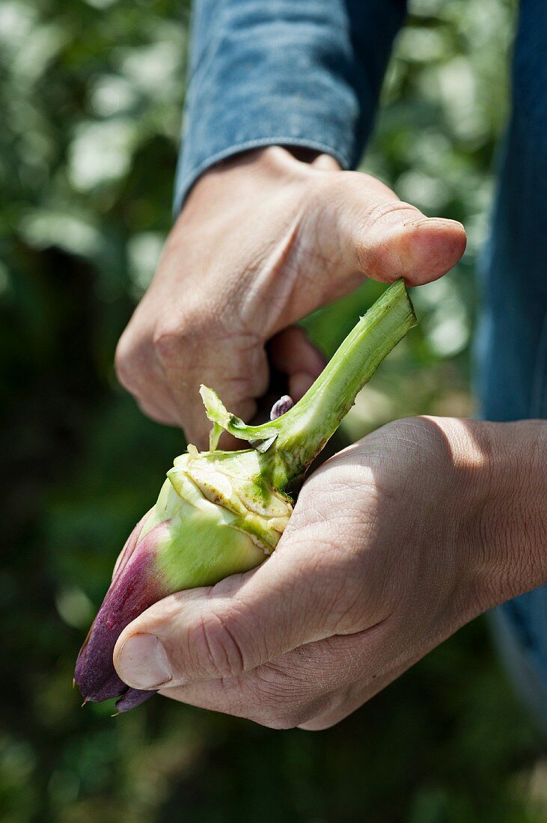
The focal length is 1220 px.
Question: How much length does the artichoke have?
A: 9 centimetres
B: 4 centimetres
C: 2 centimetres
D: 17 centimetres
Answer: D

